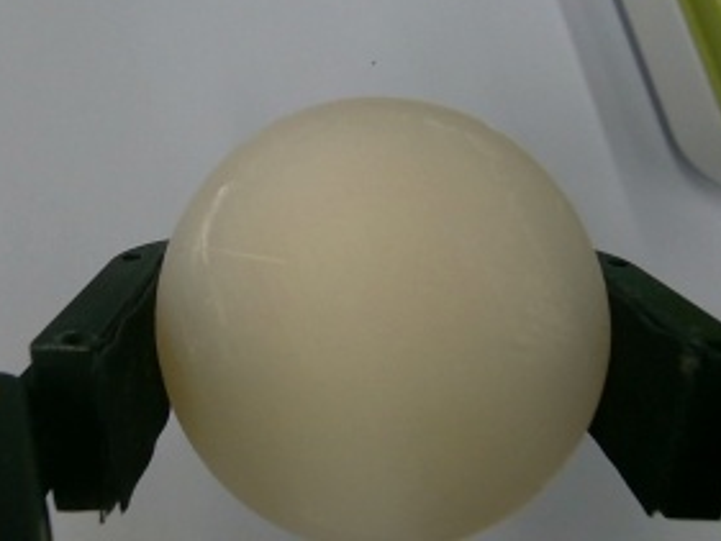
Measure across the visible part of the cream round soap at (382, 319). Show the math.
Physical size: about 6.2 cm
Edges: (157, 319), (606, 319)
Size in the image = 606 - 157 = 449 px
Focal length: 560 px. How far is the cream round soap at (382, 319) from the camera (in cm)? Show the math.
Distance = focal length * physical size / size in the image = 560 * 6.2 / 449 = 7.7 cm
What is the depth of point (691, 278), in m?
0.153
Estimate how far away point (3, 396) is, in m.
0.063
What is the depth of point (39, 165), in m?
0.167
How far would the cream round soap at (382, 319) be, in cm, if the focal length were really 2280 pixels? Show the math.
Distance = focal length * physical size / size in the image = 2280 * 6.2 / 449 = 31.5 cm
